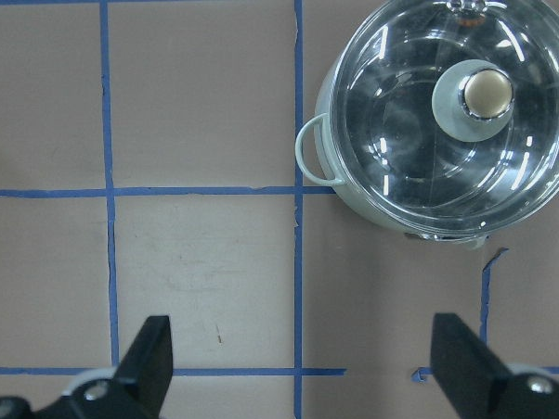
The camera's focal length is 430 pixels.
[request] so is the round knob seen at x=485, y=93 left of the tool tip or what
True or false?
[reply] False
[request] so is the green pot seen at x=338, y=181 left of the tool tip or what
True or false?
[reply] False
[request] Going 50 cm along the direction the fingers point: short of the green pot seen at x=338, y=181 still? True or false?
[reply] False
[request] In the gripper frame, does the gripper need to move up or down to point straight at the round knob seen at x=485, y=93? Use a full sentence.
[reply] In the end effector's frame, pointing straight at the round knob seen at x=485, y=93 requires the gripper to move up.
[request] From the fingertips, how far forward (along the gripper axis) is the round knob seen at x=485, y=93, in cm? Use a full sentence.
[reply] Moving straight along its axis, the tool tip reaches the level of the round knob seen at x=485, y=93 after 21.2 cm.
